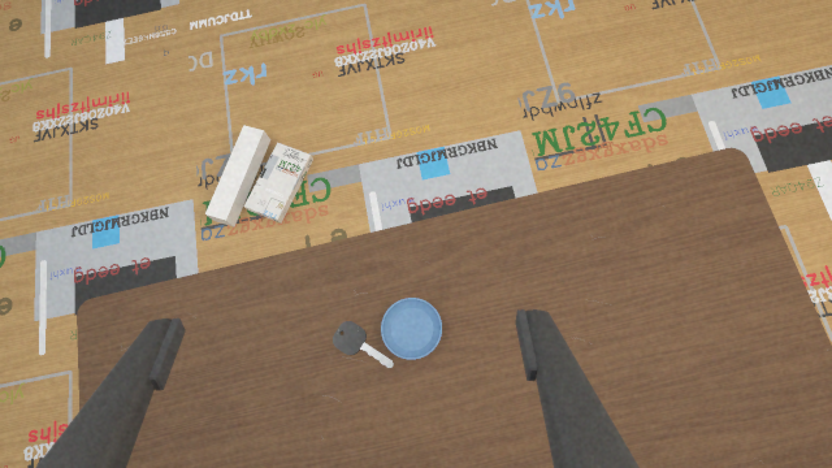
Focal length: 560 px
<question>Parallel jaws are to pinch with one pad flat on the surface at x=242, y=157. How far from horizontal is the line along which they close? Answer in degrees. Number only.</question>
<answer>90</answer>
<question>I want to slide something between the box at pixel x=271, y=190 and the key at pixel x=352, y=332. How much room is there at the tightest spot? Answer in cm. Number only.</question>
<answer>11.9</answer>
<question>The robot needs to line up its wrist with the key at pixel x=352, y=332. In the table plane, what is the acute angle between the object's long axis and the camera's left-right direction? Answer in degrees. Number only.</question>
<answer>32</answer>
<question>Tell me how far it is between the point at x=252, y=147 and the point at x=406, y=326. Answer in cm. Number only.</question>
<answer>23.5</answer>
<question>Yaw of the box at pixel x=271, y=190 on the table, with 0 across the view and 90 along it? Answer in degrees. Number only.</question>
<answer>67</answer>
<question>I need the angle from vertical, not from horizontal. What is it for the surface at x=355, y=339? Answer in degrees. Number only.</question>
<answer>89</answer>
